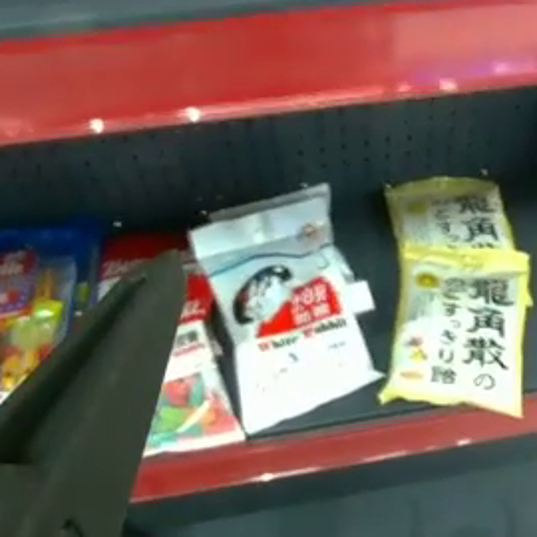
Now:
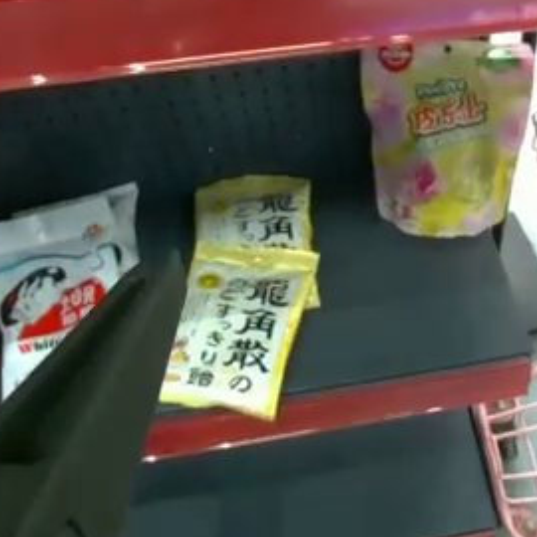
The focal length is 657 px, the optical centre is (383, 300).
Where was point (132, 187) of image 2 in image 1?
[325, 188]
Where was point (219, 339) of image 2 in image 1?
[452, 337]
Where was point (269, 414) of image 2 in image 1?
[517, 411]
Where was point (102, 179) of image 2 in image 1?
[298, 179]
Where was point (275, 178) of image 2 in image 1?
[462, 179]
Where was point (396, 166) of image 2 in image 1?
out of view
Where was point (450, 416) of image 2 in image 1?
out of view
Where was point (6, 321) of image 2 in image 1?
[241, 319]
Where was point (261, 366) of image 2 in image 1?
[501, 364]
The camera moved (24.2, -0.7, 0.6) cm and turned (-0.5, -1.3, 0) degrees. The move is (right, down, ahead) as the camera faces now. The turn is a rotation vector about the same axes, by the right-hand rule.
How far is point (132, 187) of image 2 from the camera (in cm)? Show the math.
Match in image 1: (325, 188)
Lens distortion: small
Without the rotation = (325, 188) rotated by (0.5, 1.3, 0) degrees = (340, 182)
Parallax in x = 340 - 132 = 208 px
Pixels from centre = 340 - 383 = -43 px
Depth = (focal length · move right - pixels from centre · move ahead) / parallax = (657 · 24.2 - (-43) · 0.6) / 208 = (15899.4 - (-25.8)) / 208 = 15925.2 / 208 = 76.6 cm
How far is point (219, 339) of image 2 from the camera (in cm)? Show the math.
Match in image 1: (452, 337)
Lens distortion: small
Without the rotation = (452, 337) rotated by (0.5, 1.3, 0) degrees = (467, 331)
Parallax in x = 467 - 219 = 248 px
Pixels from centre = 467 - 383 = 84 px
Depth = (focal length · move right - pixels from centre · move ahead) / parallax = (657 · 24.2 - 84 · 0.6) / 248 = (15899.4 - 50.4) / 248 = 15849 / 248 = 63.9 cm
